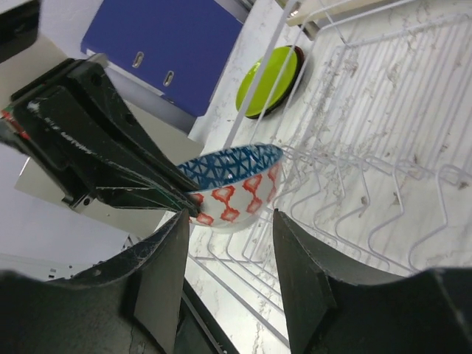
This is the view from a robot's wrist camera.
Query: Of the left or right border of the picture, which does the dish rack @ 372,127 sit away from?
Result: Left.
Query: Is the dish rack @ 372,127 closer to the right or left edge of the photo?
Result: Right.
